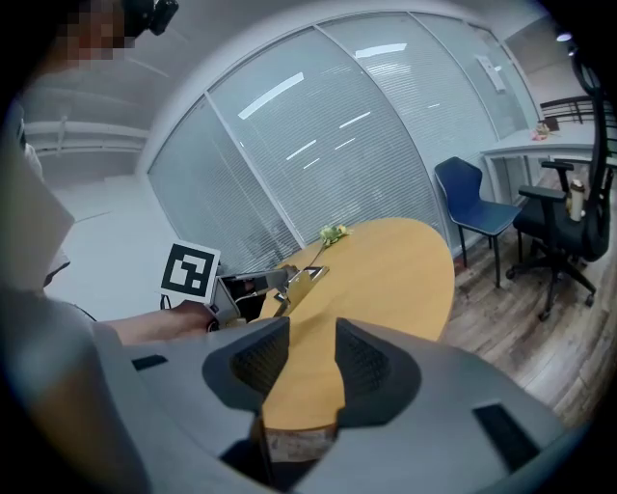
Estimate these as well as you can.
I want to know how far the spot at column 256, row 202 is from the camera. It's roughly 103.1 centimeters from the lens.
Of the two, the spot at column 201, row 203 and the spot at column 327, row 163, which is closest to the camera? Closer: the spot at column 327, row 163
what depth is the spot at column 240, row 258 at Maybe 120.5 centimeters.
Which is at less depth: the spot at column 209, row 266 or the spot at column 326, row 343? The spot at column 209, row 266, by the look of it.
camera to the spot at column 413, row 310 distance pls It's 21.6 centimeters away.
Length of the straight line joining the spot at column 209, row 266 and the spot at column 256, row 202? About 99.1 centimeters.
